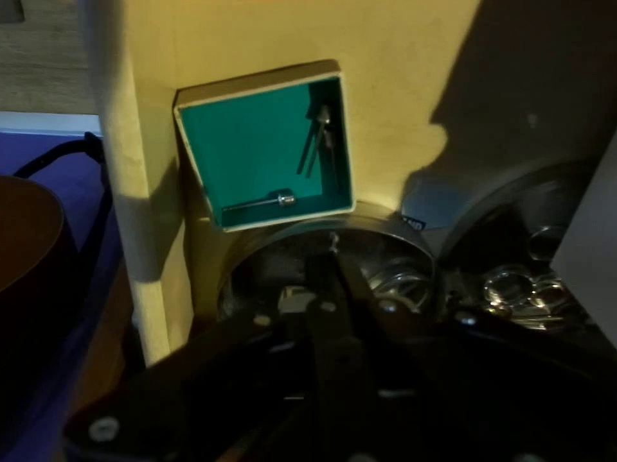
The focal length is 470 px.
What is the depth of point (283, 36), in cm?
19.1
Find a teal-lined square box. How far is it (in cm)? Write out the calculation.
Location: (255, 117)
Endpoints: (190, 161), (347, 134)
Apparent span = √((347 − 190)² + (161 − 134)²) = 159 px
Actual span ≈ 7.1 cm
Distance = focal length × actual span ÷ apparent span = 470 × 7.1 ÷ 159 = 21.0 cm
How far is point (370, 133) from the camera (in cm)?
21.8
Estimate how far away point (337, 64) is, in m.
0.193
